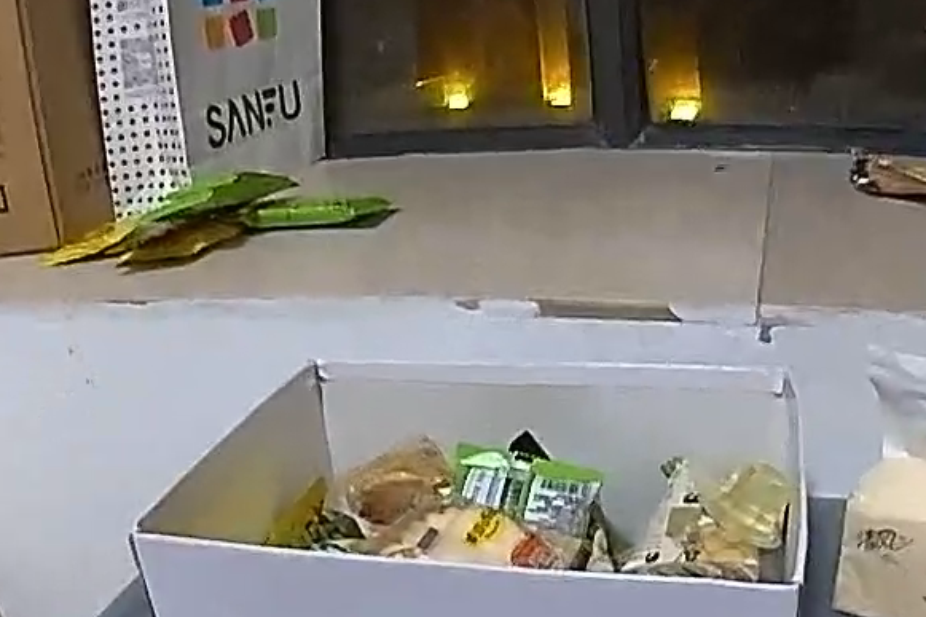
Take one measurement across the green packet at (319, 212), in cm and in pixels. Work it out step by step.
Physical size ≈ 13.8 cm
Opposite edges: (242, 215), (394, 210)
Size in pixels = √((394 − 242)² + (215 − 210)²) = 152 px
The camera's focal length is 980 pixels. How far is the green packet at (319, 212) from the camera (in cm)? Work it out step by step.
Distance from the camera = focal length × physical size ÷ size in pixels = 980 × 13.8 ÷ 152 = 89.0 cm
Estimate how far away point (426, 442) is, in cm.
53.7
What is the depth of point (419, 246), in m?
0.761
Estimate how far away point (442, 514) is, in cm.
45.4
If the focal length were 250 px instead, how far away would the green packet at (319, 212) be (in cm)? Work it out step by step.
Distance from the camera = focal length × physical size ÷ size in pixels = 250 × 13.8 ÷ 152 = 22.7 cm
